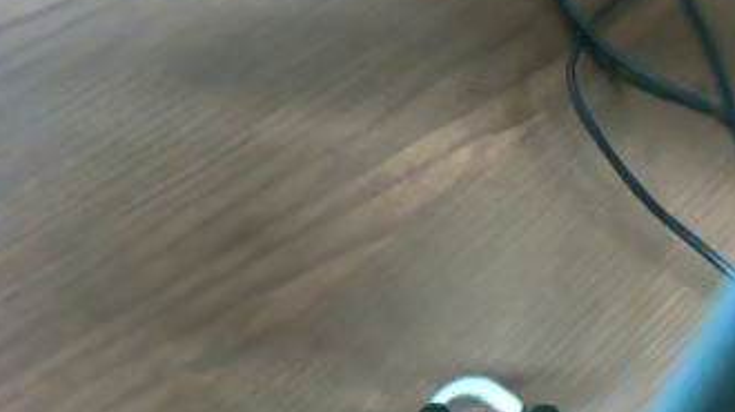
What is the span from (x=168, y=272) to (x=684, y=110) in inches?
10.61

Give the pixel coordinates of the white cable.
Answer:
(477, 390)

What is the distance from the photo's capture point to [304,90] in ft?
1.249

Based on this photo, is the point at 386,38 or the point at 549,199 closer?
the point at 549,199

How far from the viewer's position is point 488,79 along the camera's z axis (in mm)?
377

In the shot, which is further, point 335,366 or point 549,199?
point 549,199

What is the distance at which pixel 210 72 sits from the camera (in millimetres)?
388

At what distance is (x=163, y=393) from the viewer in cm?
33.0

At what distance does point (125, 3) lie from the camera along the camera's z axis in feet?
1.336

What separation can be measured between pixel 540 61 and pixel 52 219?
0.823ft

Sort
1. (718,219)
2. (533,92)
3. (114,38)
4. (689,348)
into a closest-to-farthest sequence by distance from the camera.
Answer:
(689,348) → (718,219) → (533,92) → (114,38)

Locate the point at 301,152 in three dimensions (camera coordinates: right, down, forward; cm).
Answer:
(-3.1, -2.7, 36.8)

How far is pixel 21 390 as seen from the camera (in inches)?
13.21

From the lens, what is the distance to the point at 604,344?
1.056 ft

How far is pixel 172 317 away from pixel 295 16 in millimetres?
168

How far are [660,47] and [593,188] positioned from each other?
0.315ft

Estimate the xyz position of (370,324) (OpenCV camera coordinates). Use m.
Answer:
(0.003, 0.053, 0.334)

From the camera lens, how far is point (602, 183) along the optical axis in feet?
1.150
